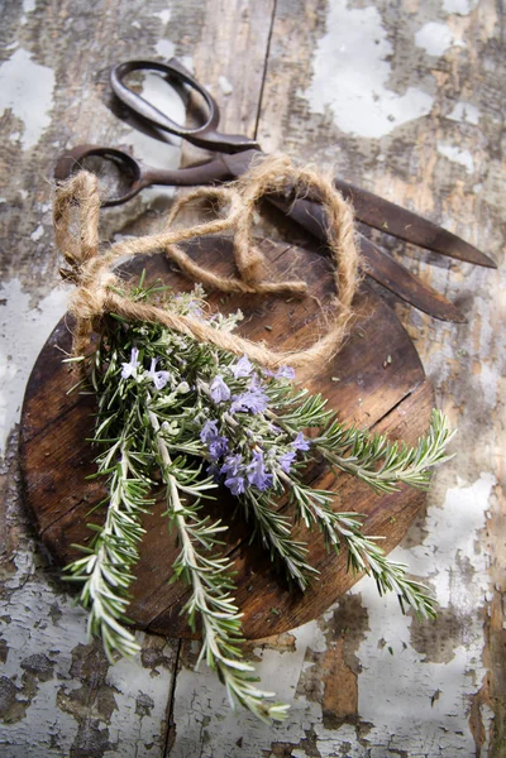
(1) Estimate, in the real 3D scene, the distance from the green rosemary stem at 111,564 to the flowering herb bunch at 237,451. Tell me briefly.
Solution: Straight line: 8.9 cm.
(2) Estimate, in the real 3D scene, the distance from the wooden cutting board at 347,385 to the rusty scissors at 297,210. Tell me briefly.
Solution: Straight line: 11.5 cm.
(3) Tell me if the flowering herb bunch at 237,451 is wider than 10 cm. True or false?
Solution: true
(4) how wide is the wooden cutting board at 347,385, more than 11 cm? True or false?
Solution: true
